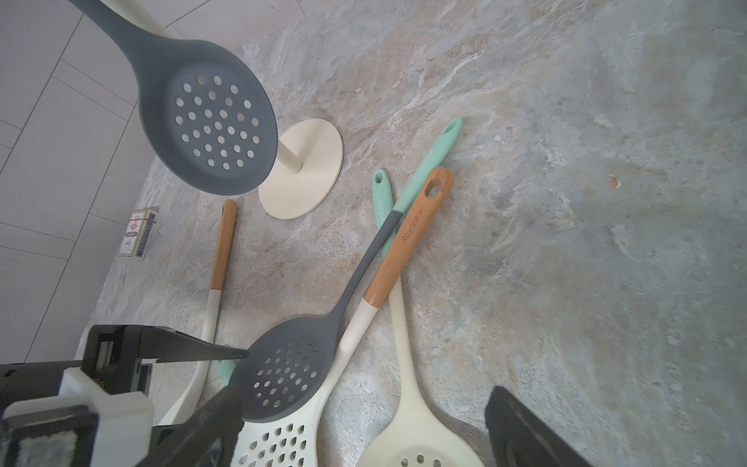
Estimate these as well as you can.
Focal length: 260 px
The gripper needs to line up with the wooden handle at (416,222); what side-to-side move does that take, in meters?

right by 0.045 meters

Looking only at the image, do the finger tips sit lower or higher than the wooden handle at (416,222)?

lower

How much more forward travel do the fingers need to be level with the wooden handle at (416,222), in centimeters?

about 14.7 centimeters

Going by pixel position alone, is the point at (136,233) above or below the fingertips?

above

